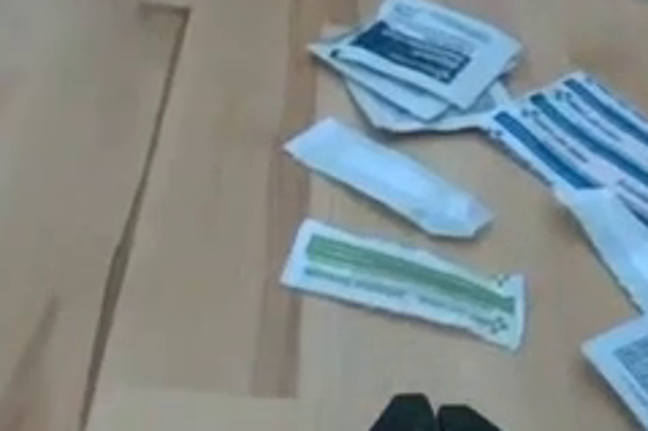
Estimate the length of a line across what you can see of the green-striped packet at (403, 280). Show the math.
True span: about 6.0 cm
Endpoints: (294, 250), (524, 314)
Span in pixels = sqrt((524 - 294)^2 + (314 - 250)^2) = 239 px
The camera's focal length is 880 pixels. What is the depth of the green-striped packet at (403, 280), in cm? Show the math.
Depth = focal length * true span / span in pixels = 880 * 6.0 / 239 = 22.1 cm
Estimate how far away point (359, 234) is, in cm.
23.3
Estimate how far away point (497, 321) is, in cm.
21.9
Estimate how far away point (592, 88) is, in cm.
29.7
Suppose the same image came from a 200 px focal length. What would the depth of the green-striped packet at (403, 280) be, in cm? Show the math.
Depth = focal length * true span / span in pixels = 200 * 6.0 / 239 = 5.0 cm
